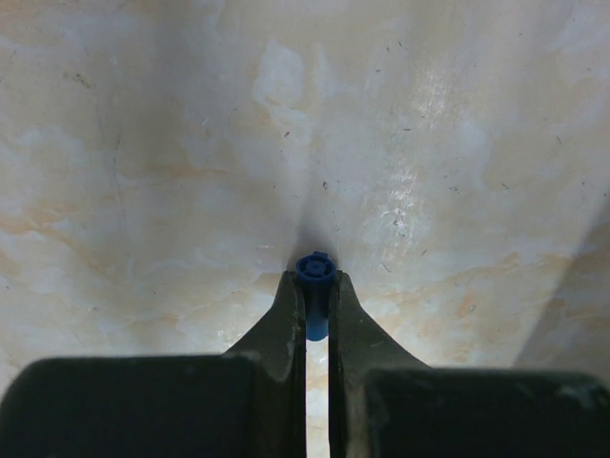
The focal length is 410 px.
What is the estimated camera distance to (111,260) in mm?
143

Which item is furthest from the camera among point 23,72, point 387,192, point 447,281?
point 447,281

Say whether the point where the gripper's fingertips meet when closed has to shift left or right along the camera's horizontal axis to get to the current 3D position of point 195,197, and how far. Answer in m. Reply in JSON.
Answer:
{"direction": "left", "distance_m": 0.041}

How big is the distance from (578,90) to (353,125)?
73 millimetres

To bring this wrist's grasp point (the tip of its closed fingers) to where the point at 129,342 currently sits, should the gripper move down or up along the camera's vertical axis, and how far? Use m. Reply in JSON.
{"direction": "down", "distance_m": 0.024}

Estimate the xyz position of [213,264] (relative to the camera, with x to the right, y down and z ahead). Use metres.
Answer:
(-0.032, 0.013, 0.147)

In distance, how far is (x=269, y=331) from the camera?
9.4 cm

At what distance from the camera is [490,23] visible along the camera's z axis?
0.115m

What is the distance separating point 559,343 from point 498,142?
110mm

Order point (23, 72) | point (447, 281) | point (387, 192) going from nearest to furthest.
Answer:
1. point (23, 72)
2. point (387, 192)
3. point (447, 281)

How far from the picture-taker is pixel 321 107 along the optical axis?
0.403 ft

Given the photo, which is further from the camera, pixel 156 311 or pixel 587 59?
pixel 156 311

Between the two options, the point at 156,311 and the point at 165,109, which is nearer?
the point at 165,109

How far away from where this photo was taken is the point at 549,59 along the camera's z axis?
0.121 meters

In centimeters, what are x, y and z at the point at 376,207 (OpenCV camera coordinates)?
(2.5, -0.7, 14.1)

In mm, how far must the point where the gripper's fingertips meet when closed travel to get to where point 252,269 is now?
25

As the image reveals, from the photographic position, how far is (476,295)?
0.540 feet

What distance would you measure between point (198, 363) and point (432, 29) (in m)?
0.114

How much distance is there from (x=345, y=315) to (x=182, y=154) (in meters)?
0.069

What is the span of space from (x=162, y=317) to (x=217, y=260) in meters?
0.034

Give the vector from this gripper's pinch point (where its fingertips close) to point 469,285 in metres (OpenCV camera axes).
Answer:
(0.060, 0.003, 0.013)

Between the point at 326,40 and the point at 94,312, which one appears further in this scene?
the point at 94,312

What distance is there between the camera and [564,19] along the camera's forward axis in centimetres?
11.6

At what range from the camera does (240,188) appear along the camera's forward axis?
0.134 metres

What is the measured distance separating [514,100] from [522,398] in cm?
11.9

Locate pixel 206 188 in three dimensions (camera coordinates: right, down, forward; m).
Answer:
(-0.031, -0.013, 0.133)

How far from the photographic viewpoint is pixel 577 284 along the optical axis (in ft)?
0.547
